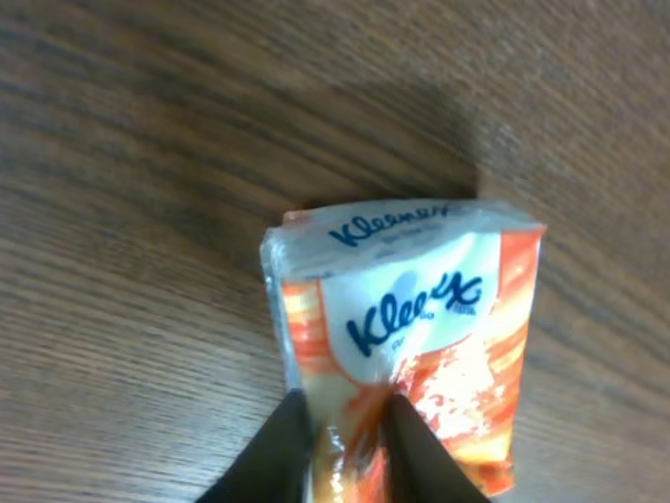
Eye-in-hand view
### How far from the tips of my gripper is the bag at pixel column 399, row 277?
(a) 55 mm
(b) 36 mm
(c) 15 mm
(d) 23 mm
b

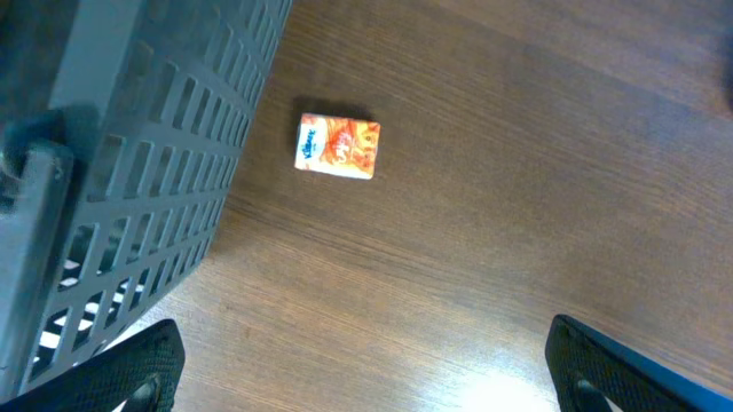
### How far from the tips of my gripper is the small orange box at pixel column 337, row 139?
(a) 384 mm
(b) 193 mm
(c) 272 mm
c

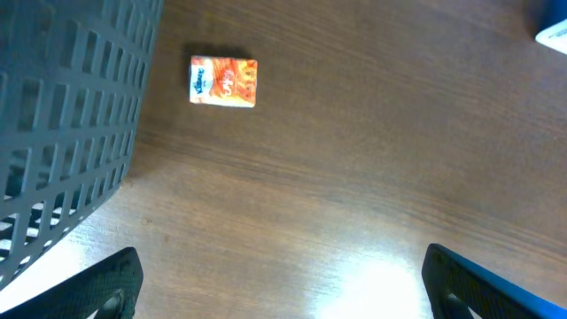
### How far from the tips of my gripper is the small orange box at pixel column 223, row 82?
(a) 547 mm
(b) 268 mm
b

